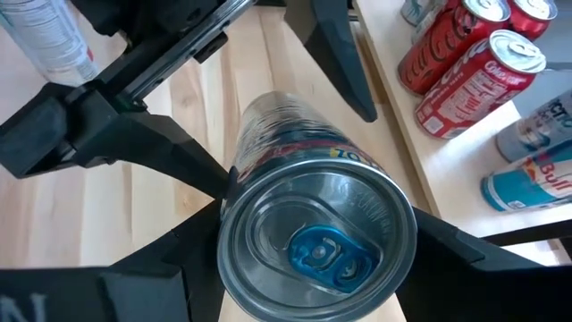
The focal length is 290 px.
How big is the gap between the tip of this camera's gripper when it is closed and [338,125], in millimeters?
309

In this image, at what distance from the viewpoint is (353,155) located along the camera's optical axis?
0.073 meters

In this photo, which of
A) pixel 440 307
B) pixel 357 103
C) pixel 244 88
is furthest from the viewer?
pixel 244 88

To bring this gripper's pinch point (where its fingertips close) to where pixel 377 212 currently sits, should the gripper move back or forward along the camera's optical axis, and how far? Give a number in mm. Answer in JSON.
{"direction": "back", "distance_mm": 35}

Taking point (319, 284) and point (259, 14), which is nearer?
point (319, 284)

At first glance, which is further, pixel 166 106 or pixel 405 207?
pixel 166 106

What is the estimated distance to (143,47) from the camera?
0.120 metres

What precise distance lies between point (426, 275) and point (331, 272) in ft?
0.077

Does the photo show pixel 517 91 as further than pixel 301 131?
Yes

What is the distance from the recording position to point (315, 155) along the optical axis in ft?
0.232

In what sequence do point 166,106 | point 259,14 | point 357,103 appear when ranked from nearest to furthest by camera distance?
point 357,103, point 166,106, point 259,14

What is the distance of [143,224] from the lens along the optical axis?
0.303 m

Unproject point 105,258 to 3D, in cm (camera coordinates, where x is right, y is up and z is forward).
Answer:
(-17.4, -9.8, 28.3)

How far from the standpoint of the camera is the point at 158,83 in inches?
5.35

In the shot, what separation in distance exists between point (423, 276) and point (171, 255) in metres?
0.061

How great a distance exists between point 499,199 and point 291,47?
343mm

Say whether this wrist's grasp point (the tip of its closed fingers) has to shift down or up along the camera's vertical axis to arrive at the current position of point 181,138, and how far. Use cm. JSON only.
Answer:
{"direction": "up", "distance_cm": 2.8}

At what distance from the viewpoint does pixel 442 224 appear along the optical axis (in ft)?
0.257

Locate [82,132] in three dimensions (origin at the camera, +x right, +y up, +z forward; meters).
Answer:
(-0.077, 0.010, 0.110)

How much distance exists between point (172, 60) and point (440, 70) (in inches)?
12.77

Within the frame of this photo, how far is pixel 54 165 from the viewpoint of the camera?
4.47 inches

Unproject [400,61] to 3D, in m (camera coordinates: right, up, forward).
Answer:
(0.170, 0.140, 0.419)

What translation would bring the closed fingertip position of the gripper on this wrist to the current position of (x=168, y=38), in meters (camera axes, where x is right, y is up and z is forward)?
(-0.060, 0.069, 0.014)

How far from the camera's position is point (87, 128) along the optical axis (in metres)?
0.110

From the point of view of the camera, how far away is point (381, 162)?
39.2 centimetres

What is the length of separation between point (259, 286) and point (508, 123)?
473 millimetres

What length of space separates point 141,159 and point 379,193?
0.099 m
